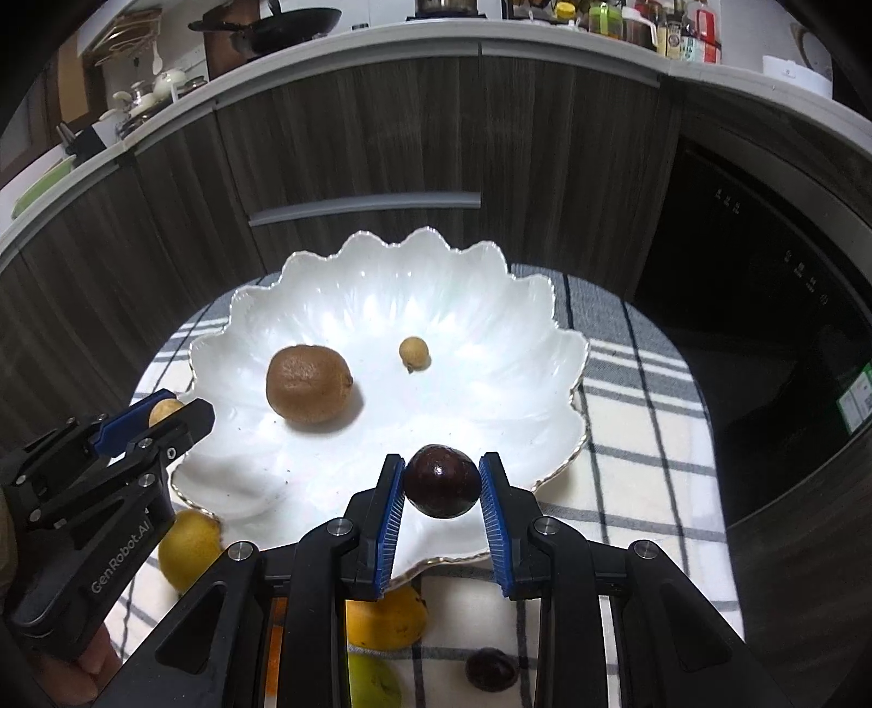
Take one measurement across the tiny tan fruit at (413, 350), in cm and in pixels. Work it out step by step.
Actual span ≈ 2.7 cm
Opposite edges: (410, 336), (418, 370)
Span in pixels = sqrt((418 - 410)^2 + (370 - 336)^2) = 35 px
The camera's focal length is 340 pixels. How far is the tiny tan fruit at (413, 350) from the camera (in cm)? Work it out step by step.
Distance from the camera = focal length * actual span / span in pixels = 340 * 2.7 / 35 = 26.2 cm
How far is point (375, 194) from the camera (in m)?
0.655
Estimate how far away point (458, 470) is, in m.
0.109
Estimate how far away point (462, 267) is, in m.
0.277
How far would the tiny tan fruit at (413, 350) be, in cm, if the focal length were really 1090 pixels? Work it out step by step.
Distance from the camera = focal length * actual span / span in pixels = 1090 * 2.7 / 35 = 84.1 cm
